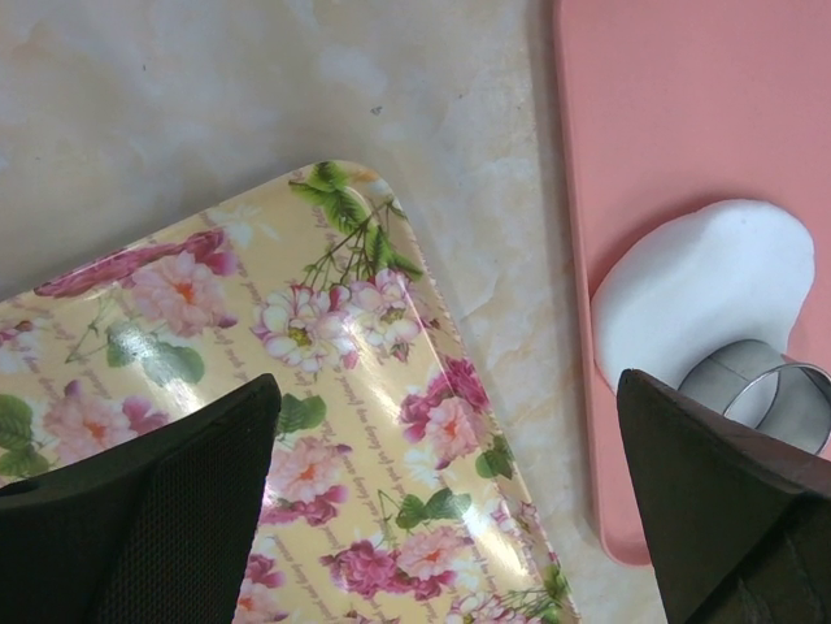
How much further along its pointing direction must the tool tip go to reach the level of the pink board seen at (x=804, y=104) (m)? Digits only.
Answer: 0.15
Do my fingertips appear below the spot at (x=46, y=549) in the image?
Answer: no
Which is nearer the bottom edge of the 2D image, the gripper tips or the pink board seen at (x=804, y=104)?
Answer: the gripper tips
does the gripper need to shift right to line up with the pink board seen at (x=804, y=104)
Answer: yes
